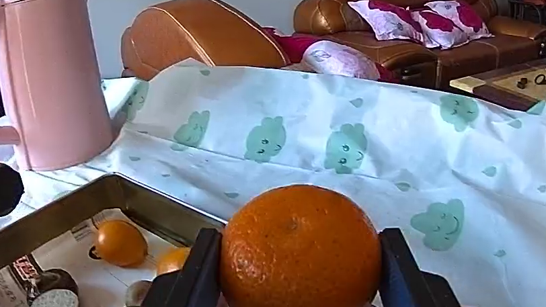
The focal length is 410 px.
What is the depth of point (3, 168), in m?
0.14
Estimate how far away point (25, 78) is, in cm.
39.4
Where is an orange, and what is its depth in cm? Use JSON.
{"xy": [300, 263], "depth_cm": 9.8}
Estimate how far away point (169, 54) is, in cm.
147.9
